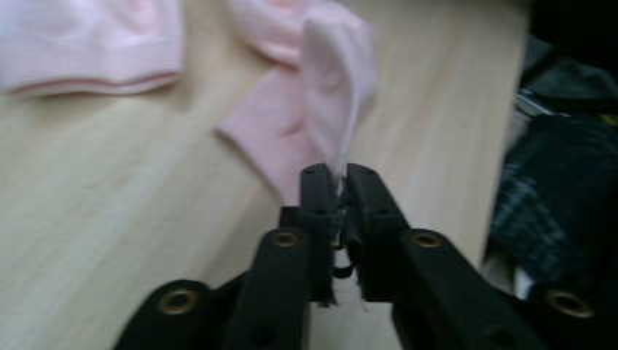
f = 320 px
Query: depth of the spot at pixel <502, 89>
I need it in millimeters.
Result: The spot at pixel <502, 89> has a depth from the camera of 187 millimeters.
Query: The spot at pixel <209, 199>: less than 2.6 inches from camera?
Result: No.
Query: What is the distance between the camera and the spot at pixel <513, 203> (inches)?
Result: Measured from the camera, the spot at pixel <513, 203> is 7.5 inches away.
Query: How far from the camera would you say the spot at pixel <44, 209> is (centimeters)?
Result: The range from the camera to the spot at pixel <44, 209> is 11.0 centimeters.
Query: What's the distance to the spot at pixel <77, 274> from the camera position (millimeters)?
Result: In camera coordinates, the spot at pixel <77, 274> has a depth of 105 millimeters.
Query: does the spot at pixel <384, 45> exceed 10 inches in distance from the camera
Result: No.
